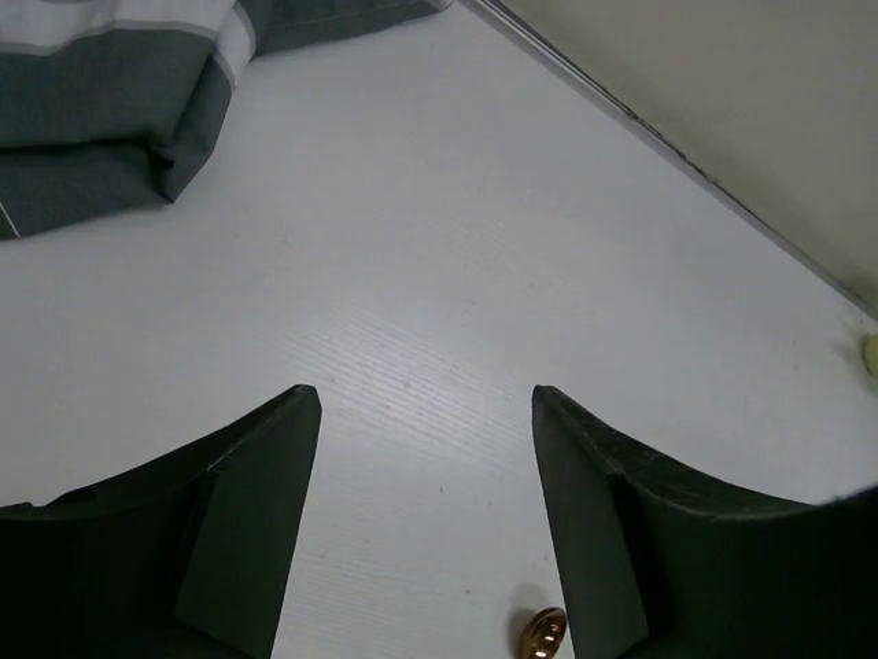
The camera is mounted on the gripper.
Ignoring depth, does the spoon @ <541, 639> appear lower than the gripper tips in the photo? yes
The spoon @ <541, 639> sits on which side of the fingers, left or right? right
